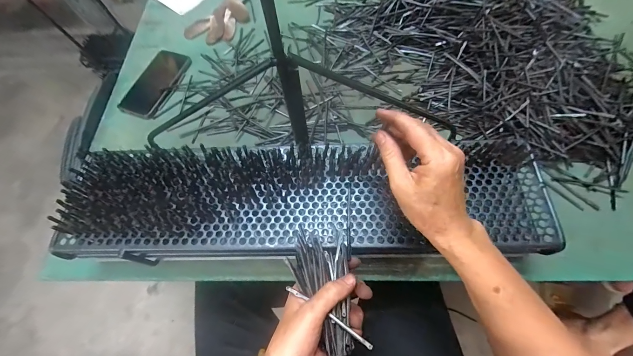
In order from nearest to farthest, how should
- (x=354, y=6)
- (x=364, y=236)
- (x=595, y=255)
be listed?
1. (x=364, y=236)
2. (x=595, y=255)
3. (x=354, y=6)

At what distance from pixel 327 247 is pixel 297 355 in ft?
0.359

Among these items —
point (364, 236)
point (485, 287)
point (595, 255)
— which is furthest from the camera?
point (595, 255)

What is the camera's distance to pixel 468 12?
495 millimetres

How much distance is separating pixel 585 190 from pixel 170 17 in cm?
89.3

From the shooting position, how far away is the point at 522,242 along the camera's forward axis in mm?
304

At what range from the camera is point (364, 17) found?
0.586 meters

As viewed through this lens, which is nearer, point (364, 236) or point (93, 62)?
point (364, 236)

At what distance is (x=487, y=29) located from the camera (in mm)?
473

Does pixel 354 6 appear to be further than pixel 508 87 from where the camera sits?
Yes

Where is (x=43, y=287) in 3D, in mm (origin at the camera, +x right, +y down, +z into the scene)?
(-1013, 404, 988)

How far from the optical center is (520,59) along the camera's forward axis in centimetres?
46.3

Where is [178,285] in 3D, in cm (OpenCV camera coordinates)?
(-48.6, 37.9, 94.2)

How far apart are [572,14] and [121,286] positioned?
1390 mm

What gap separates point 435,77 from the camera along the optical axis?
0.505m

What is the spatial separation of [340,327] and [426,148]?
0.612 ft

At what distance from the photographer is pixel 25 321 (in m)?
0.993

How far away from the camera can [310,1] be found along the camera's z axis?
0.636 metres

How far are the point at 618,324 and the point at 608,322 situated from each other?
0.74 inches

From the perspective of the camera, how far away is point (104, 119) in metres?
0.515

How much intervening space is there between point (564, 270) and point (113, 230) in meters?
0.595

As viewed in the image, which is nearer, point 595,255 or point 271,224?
point 271,224

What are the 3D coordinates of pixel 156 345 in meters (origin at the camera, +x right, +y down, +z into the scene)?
(-0.532, 0.557, 0.888)
